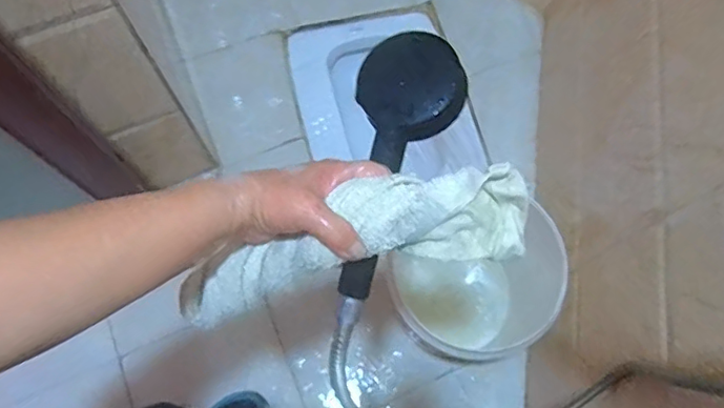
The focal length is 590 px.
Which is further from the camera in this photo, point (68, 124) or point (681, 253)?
point (68, 124)

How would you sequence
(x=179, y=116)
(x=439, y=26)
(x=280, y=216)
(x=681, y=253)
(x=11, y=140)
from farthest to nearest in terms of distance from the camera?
(x=439, y=26), (x=179, y=116), (x=11, y=140), (x=681, y=253), (x=280, y=216)

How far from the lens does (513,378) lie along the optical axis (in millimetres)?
1146

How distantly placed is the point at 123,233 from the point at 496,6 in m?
1.260

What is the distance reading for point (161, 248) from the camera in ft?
1.284

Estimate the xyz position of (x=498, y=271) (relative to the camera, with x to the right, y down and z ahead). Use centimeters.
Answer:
(28.3, 13.9, 122.1)

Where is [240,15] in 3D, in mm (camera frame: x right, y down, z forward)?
(-310, -482, 1507)

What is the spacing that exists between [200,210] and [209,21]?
4.028 ft

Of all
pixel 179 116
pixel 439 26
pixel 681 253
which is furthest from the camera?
pixel 439 26

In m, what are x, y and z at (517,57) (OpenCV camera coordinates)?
(0.378, -0.356, 1.409)

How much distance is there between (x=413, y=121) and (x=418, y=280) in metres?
0.833

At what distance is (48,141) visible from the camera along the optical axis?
0.874m

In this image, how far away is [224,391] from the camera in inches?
46.53

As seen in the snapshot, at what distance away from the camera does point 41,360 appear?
114.5cm

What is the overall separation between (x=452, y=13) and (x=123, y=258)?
49.50 inches

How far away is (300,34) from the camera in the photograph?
4.793ft

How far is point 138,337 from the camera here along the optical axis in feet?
3.912

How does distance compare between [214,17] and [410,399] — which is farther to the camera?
[214,17]

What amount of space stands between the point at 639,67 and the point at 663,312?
1.163ft

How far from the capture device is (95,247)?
368 mm

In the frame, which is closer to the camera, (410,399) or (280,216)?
(280,216)

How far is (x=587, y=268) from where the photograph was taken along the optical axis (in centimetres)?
94.9

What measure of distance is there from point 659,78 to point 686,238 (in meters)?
0.231
